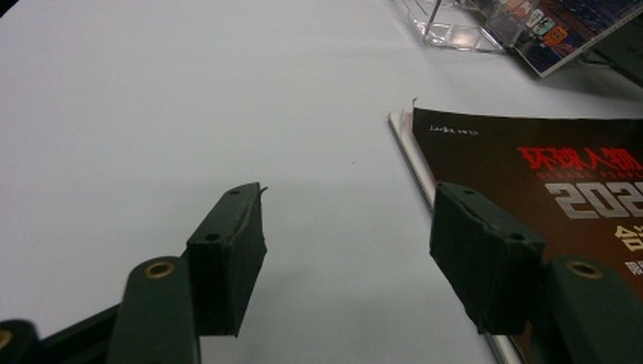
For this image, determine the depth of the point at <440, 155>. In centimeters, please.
Approx. 17.3cm.
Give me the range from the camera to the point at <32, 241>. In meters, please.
Approx. 0.117m.
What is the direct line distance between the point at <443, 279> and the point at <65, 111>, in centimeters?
Approx. 19.4cm.
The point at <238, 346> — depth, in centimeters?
Approx. 10.5cm.
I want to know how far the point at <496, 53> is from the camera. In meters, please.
Approx. 0.287m.
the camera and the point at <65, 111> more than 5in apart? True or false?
True.
